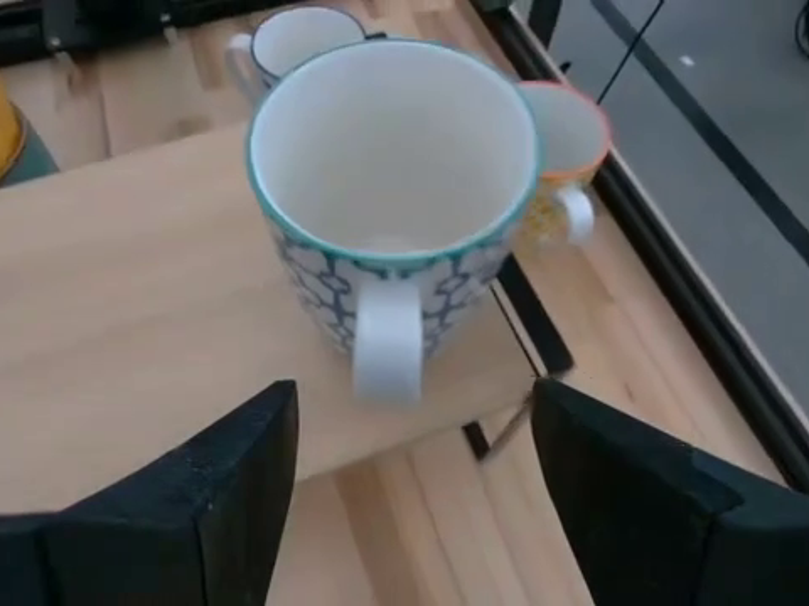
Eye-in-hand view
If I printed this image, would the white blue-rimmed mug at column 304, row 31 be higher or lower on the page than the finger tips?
The white blue-rimmed mug at column 304, row 31 is higher in the image.
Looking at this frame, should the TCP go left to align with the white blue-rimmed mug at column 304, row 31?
yes
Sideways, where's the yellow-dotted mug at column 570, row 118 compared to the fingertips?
12.8 centimetres right.
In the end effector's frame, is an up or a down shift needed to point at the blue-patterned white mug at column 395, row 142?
Go up.
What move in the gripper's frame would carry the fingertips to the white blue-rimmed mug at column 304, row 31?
Go 6.2 centimetres left, 10.5 centimetres up and 36.9 centimetres forward.
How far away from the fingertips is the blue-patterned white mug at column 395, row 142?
The blue-patterned white mug at column 395, row 142 is 10.6 centimetres away.
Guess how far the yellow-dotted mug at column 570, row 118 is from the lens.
About 38.1 centimetres from the camera.
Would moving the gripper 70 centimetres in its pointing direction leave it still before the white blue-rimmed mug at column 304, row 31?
no
